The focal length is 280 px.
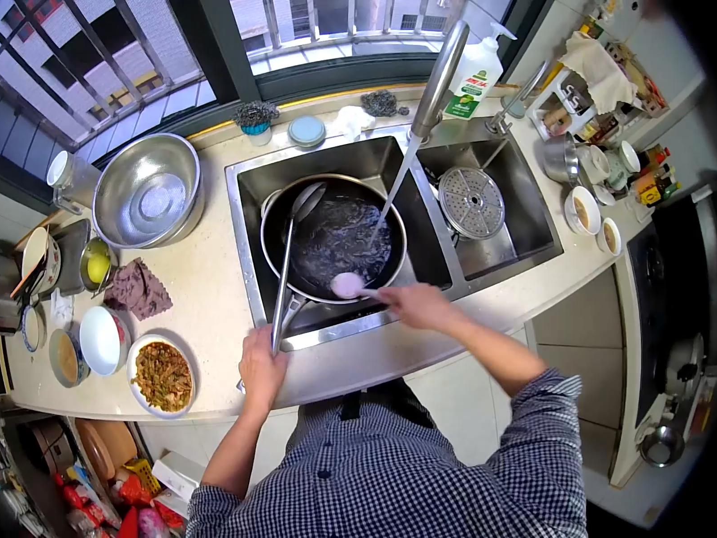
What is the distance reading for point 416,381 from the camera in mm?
1276

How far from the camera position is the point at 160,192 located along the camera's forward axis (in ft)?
1.47

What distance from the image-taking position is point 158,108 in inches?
20.64

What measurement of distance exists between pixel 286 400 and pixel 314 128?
0.56 meters

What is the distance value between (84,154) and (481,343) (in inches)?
43.55

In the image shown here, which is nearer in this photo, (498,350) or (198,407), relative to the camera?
(498,350)

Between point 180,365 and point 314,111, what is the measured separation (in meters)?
0.60

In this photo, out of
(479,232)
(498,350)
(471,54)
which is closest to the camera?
(498,350)

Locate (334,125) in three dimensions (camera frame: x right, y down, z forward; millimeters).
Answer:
(-48, -317, 553)

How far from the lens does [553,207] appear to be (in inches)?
23.02

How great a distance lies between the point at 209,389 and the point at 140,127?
0.70 m

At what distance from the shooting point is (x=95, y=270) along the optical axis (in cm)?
40.6

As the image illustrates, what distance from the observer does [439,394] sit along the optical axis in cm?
126.3

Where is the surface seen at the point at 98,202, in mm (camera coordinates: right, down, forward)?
(-508, -130, 350)

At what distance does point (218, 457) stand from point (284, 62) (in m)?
0.89

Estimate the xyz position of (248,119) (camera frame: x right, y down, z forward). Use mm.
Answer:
(-205, -289, 445)

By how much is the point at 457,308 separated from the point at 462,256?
0.44 meters

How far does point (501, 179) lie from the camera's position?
2.363 feet

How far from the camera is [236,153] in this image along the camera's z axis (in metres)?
0.53

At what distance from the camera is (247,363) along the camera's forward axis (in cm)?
38.7

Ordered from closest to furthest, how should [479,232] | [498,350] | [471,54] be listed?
[498,350]
[471,54]
[479,232]

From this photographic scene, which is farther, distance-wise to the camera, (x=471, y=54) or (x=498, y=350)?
(x=471, y=54)

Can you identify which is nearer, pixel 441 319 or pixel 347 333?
pixel 441 319
